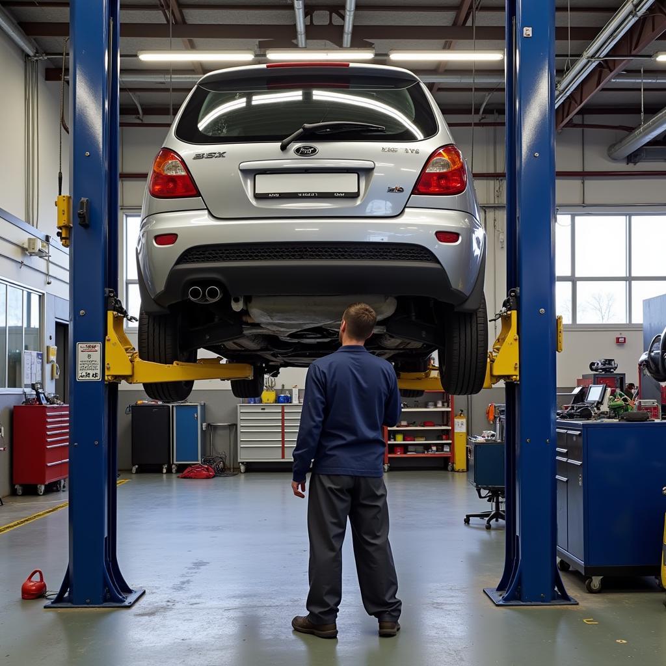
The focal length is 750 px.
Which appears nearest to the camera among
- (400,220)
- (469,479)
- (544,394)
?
(400,220)

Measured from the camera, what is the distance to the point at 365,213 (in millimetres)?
2896

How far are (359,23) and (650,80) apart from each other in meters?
4.29

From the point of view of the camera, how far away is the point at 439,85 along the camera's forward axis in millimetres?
11719

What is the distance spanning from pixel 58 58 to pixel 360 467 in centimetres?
938

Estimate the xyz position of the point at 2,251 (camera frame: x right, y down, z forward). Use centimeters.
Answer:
(-381, -94, 862)

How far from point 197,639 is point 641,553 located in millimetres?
2575

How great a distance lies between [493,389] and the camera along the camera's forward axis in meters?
12.2

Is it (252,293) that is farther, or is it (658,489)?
(658,489)

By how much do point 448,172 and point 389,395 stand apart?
3.30 feet

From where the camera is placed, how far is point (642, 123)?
11570mm

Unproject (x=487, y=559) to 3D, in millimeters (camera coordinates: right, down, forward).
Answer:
(1060, 1556, 5121)

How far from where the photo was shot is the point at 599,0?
29.7ft

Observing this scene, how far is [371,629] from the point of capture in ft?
11.2

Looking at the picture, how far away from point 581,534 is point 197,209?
2.97 m

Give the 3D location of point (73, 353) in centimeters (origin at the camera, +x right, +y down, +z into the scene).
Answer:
(-128, 10, 368)

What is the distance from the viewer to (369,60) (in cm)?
1025

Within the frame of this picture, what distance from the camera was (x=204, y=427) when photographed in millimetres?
11883

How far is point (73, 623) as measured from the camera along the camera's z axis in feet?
11.4

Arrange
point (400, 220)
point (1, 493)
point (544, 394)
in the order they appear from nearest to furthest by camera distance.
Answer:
point (400, 220) < point (544, 394) < point (1, 493)

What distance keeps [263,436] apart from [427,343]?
8.42 metres

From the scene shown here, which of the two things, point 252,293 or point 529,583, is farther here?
point 529,583

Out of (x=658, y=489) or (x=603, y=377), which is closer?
(x=658, y=489)
